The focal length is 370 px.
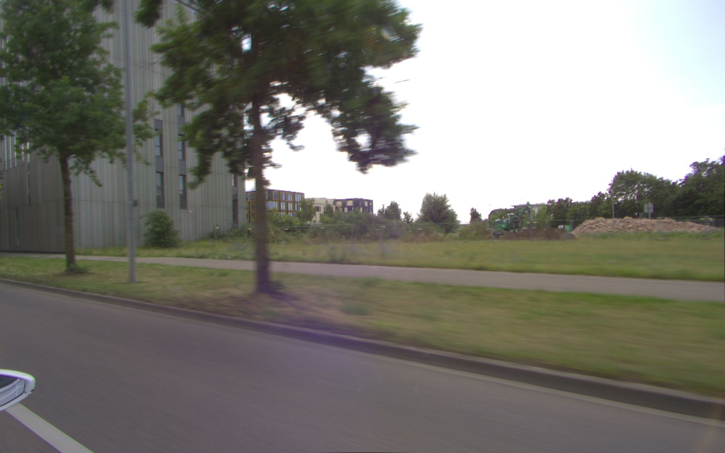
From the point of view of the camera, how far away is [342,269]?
42.8ft

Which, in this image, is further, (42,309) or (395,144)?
(42,309)

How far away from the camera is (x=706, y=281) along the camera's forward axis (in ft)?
29.8

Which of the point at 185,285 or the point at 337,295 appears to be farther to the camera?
the point at 185,285

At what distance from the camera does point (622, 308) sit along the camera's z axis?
6.73m

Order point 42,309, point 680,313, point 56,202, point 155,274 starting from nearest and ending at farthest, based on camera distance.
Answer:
point 680,313 < point 42,309 < point 155,274 < point 56,202

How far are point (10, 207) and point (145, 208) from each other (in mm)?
14292

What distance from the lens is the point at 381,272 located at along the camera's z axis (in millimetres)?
12078

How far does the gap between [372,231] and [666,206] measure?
217 ft

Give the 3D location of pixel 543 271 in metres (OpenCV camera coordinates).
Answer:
(5.44, 1.10, 11.14)

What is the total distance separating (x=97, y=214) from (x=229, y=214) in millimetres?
13353

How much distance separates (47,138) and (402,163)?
11139 mm

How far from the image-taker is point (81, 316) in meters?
6.89

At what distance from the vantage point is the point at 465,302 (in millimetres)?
7559

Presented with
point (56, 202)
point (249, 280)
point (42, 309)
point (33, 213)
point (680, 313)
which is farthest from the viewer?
point (33, 213)

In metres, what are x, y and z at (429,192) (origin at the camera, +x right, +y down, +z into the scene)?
(13.63, -8.05, 76.14)

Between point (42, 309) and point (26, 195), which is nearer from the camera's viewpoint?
point (42, 309)

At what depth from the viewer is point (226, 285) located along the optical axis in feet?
32.4

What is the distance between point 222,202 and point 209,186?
228 centimetres

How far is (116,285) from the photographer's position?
32.9 feet

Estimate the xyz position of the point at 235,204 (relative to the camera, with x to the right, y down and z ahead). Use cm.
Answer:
(-1508, -323, 4371)

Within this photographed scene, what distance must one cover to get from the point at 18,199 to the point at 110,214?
37.2 ft

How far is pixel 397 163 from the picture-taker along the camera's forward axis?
6.47 metres
